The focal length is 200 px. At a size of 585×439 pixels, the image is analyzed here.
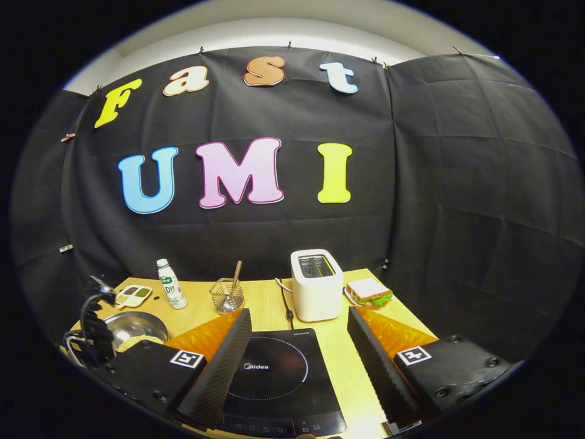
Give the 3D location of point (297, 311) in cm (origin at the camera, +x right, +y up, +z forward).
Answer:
(1.2, -29.8, 50.5)

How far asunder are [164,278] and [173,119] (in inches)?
31.42

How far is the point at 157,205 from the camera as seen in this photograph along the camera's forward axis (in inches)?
30.02

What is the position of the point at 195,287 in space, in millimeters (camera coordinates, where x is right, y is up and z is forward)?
(-401, -312, 692)

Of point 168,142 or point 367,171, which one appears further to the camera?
point 367,171

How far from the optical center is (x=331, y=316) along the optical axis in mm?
474

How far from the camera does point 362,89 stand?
2.703ft

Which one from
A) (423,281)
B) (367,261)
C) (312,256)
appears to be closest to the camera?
(312,256)

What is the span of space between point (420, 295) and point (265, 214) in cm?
90.4

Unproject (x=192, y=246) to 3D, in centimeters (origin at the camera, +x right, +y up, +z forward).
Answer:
(-47.6, -14.2, 83.9)

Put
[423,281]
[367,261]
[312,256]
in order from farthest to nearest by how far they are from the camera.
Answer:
1. [367,261]
2. [423,281]
3. [312,256]

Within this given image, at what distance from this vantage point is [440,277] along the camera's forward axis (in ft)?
2.250

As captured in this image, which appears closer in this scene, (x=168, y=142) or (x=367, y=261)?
(x=168, y=142)

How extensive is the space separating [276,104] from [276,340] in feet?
3.346

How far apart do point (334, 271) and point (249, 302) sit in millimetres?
325

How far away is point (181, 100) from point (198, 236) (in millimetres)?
784

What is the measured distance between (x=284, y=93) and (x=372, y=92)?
51.6 centimetres

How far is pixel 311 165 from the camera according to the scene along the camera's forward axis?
0.858 meters

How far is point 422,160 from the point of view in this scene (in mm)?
761

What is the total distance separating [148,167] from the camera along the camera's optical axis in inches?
28.07

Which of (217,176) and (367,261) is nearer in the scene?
(217,176)

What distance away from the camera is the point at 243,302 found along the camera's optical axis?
589 millimetres

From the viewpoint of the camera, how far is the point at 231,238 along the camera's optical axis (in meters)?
0.861
